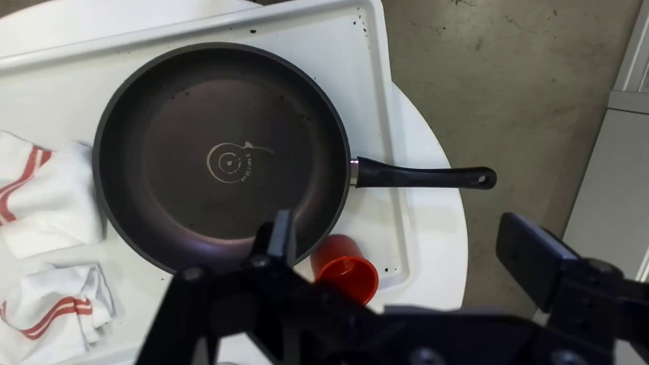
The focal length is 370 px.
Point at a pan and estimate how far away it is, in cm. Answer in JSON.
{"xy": [221, 148], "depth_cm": 50.8}
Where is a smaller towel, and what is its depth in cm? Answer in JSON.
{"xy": [57, 305], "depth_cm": 50.6}
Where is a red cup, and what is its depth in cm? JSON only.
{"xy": [348, 267], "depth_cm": 57.8}
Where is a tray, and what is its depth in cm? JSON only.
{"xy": [62, 80], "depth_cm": 45.4}
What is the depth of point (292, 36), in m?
0.475
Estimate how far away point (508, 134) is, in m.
1.438
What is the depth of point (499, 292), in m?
1.671
